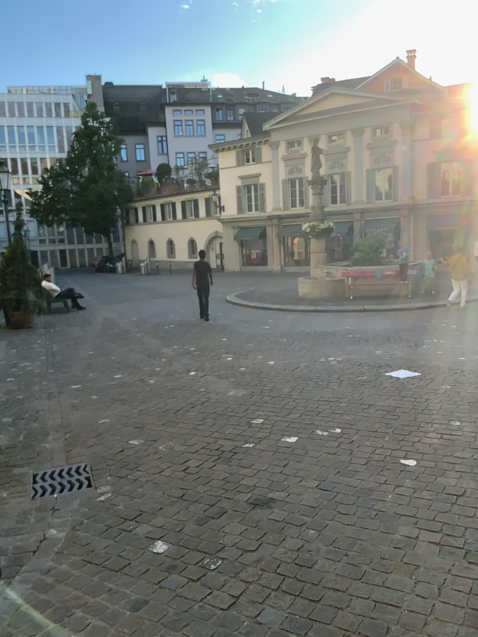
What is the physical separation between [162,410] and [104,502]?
1.73m

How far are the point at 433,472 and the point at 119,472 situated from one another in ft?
6.41

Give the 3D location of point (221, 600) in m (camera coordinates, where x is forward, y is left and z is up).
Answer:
(2.10, 0.06, -1.13)

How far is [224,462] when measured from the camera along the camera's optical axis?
11.5 feet

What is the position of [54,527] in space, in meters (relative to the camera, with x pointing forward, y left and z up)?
(2.76, 0.95, -1.12)

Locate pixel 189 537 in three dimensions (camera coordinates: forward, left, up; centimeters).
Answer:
(258, 24, -109)

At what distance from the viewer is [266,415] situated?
449cm

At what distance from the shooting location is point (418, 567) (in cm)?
226

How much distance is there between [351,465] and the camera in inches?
132

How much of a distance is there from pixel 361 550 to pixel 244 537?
55 centimetres

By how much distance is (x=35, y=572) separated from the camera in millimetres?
2328

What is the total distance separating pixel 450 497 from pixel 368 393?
81.8 inches

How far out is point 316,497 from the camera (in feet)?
9.62

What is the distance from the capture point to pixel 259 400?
4.93 m

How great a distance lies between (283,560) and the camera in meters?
2.35

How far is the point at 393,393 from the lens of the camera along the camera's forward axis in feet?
16.0
